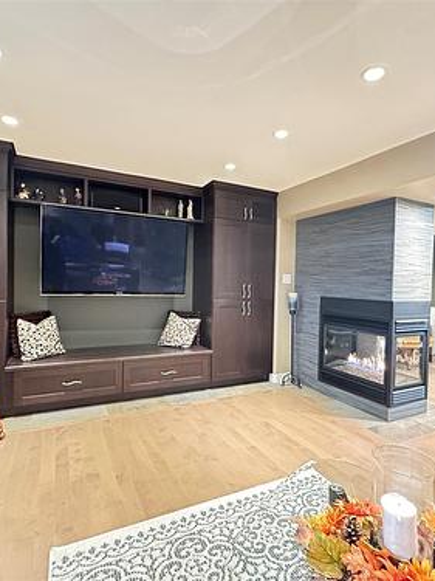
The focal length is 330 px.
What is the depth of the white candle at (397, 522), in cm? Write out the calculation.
Edge pixels: (397, 492), (399, 560)
Physical span ≈ 19.0 cm
Apparent span = √((399 − 397)² + (560 − 492)²) = 68 px
Depth = focal length × physical span ÷ apparent span = 330 × 19.0 ÷ 68 = 92.2 cm
